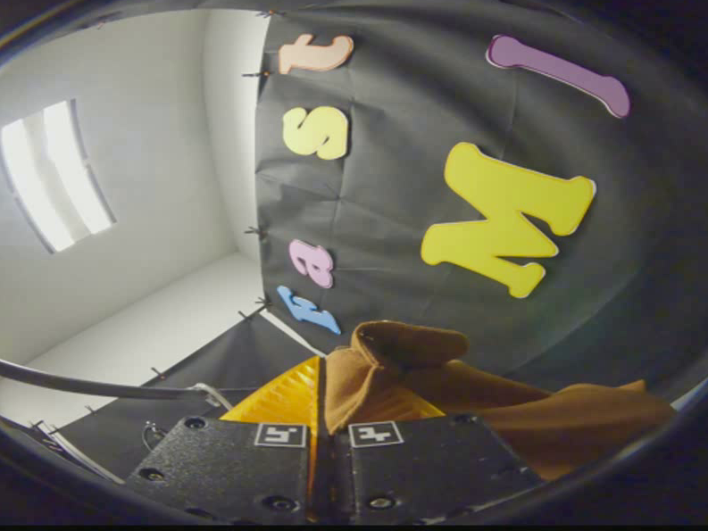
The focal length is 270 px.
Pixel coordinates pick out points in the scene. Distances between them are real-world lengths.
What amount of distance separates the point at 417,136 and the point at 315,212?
0.363 meters

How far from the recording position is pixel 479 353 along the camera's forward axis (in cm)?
60.4

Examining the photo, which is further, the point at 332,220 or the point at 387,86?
the point at 332,220

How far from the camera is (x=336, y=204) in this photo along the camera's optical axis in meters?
0.634

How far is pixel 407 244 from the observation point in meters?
0.580

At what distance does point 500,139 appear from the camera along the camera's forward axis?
321 mm

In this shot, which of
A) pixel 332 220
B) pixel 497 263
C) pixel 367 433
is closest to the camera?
pixel 367 433

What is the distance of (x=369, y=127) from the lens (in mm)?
454

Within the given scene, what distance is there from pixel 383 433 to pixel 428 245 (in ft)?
1.686

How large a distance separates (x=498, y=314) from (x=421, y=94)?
1.733ft

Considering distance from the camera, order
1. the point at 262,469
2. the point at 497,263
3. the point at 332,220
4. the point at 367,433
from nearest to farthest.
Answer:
the point at 262,469 → the point at 367,433 → the point at 497,263 → the point at 332,220

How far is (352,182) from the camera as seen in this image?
56.6 centimetres

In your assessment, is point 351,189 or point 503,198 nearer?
point 503,198

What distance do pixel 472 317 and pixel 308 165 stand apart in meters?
0.566

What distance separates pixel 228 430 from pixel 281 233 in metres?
0.793

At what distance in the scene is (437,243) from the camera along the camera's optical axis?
1.741 feet

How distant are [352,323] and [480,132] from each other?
71.4cm

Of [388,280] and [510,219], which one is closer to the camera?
[510,219]

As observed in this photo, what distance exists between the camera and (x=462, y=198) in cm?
43.8

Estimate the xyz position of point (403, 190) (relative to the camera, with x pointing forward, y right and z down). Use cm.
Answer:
(50.5, 10.0, -16.6)

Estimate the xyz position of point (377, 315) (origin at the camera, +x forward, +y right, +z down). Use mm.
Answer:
(759, 68, 160)

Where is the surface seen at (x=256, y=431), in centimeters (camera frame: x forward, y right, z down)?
(6.3, -2.8, 5.8)

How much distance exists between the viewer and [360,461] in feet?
0.168
